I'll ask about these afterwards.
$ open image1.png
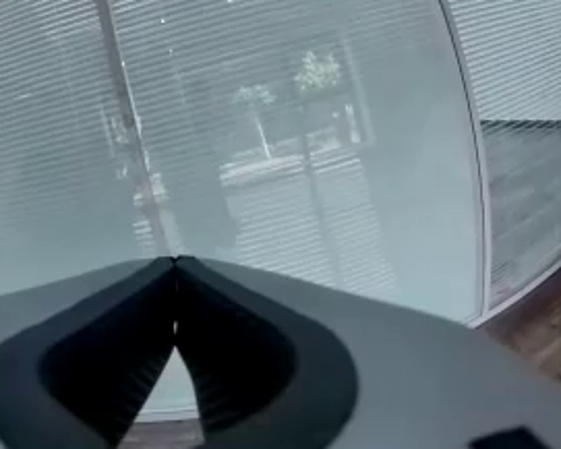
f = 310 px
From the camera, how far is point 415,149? 1.090 meters
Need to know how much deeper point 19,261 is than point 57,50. 0.206 meters
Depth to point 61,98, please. 0.749 meters
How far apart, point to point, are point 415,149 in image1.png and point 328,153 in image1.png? 0.322 meters
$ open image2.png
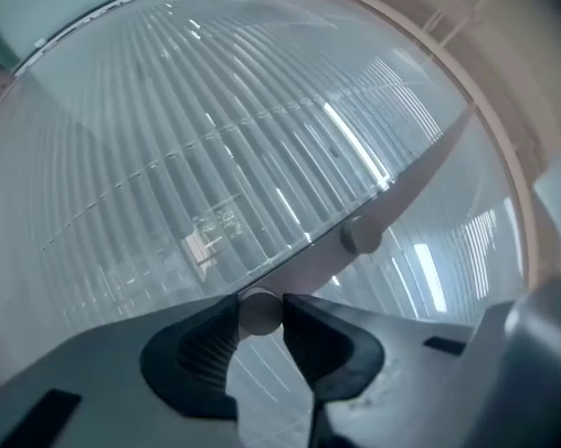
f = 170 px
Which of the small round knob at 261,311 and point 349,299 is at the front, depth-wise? the small round knob at 261,311
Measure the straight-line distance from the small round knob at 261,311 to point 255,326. 0.011 meters
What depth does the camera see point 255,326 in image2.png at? 0.099 meters
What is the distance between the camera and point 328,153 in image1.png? 1.014 meters
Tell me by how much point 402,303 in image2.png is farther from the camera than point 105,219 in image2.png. 0.074 meters
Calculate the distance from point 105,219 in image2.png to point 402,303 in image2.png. 0.362 meters
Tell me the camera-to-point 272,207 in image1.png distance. 1.027 meters
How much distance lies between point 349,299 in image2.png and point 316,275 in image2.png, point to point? 0.082 meters
